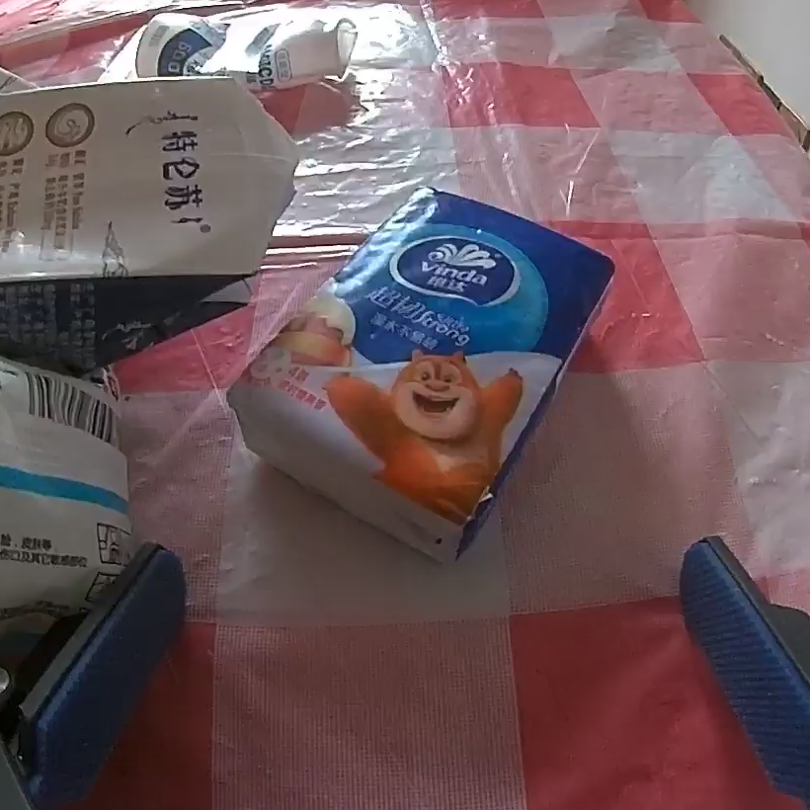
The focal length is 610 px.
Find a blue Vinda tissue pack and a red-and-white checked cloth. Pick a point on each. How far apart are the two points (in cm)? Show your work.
Blue Vinda tissue pack: pixel (401, 397), depth ~ 11.0 cm
Red-and-white checked cloth: pixel (390, 780), depth ~ 9.6 cm
Difference across the image ~ 7.2 cm
Depth difference = 11.0 - 9.6 = 1.4 cm
Straight-line distance = sqrt(difference across the image**2 + depth difference**2) = sqrt(7.2**2 + 1.4**2) = 7.3 cm
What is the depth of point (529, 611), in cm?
11.7
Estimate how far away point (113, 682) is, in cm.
7.6
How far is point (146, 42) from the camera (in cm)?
20.4
